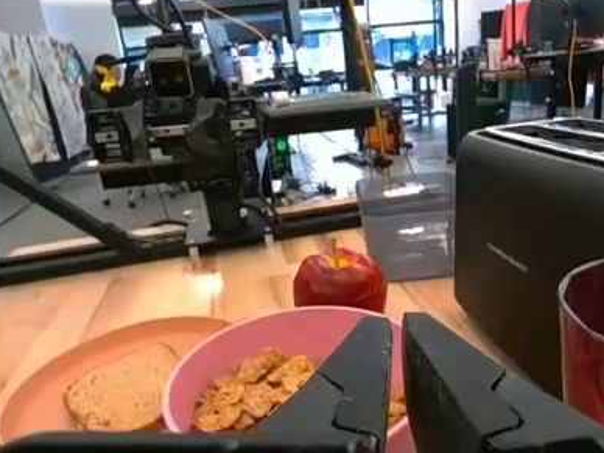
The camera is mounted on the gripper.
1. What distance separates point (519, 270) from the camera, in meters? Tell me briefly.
The z-distance from the camera to point (519, 270) is 0.342 meters.
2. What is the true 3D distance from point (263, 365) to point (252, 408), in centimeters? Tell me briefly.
The actual distance between point (263, 365) and point (252, 408) is close to 3.8 centimeters.
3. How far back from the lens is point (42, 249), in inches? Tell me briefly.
From where the picture was taken, point (42, 249) is about 32.1 inches away.
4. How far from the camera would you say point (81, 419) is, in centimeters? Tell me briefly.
The depth of point (81, 419) is 36.7 centimeters.
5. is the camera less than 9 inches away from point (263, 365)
No.
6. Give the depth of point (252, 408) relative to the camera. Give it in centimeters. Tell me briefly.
In this image, the depth of point (252, 408) is roughly 27.7 centimeters.
